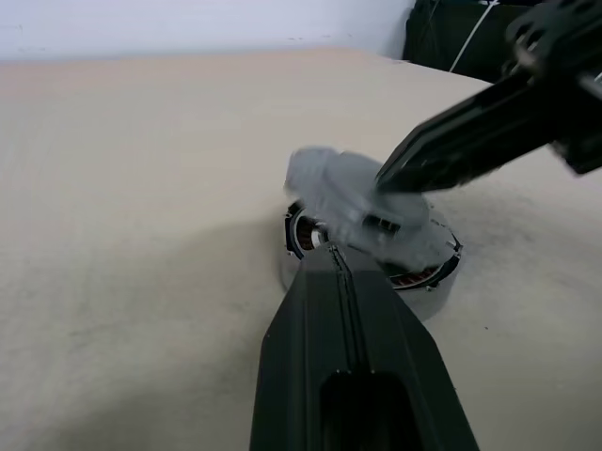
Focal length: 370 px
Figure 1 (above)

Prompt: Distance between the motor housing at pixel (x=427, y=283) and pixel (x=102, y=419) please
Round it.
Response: Roughly 0.13 m in a straight line.

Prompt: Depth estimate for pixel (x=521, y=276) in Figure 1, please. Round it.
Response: 0.21 m.

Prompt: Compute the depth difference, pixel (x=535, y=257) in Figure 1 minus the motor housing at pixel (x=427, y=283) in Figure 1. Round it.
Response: Around 0.07 m deeper.

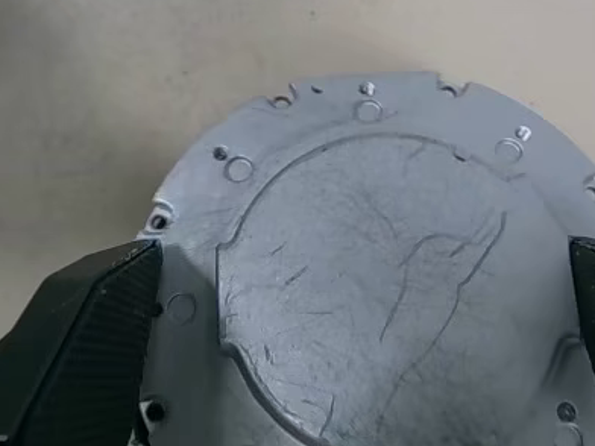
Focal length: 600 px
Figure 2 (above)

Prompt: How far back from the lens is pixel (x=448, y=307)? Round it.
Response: The camera is 0.09 m from pixel (x=448, y=307).

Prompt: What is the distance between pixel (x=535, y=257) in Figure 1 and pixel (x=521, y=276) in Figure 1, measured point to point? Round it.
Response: Around 0.03 m.

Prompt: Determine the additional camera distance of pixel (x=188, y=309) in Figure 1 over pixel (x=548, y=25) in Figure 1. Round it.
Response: 0.05 m farther.

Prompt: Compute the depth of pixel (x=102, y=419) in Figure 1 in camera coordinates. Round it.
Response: I'd say 0.13 m.

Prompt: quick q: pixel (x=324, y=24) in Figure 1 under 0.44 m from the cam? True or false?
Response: False

